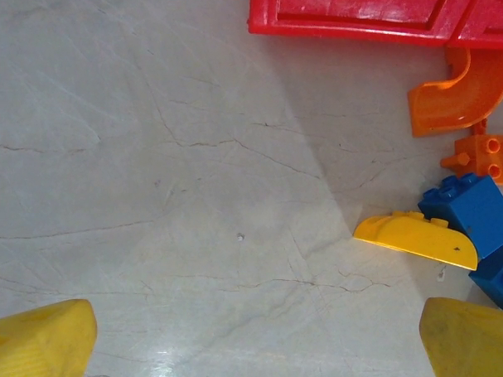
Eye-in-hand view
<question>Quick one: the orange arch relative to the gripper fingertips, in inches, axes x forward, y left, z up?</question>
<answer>(4.6, -5.3, 4.0)</answer>
